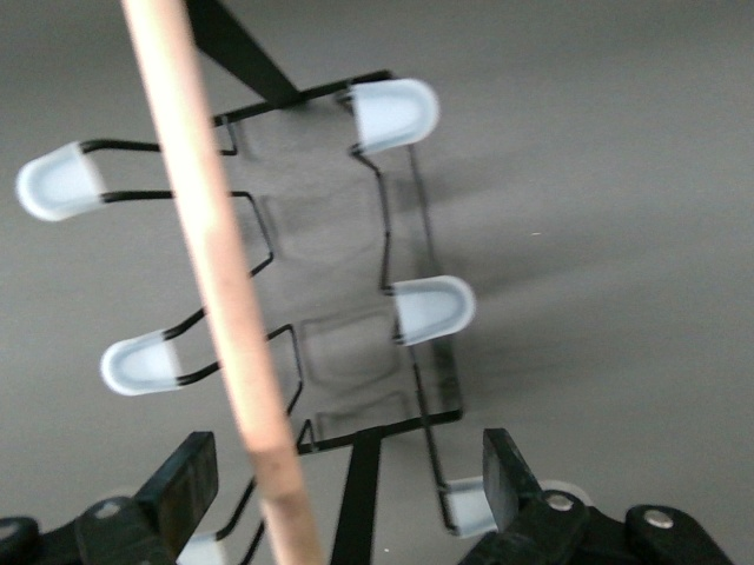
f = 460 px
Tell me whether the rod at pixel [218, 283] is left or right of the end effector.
Left.

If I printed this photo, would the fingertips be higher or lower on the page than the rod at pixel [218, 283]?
Lower.

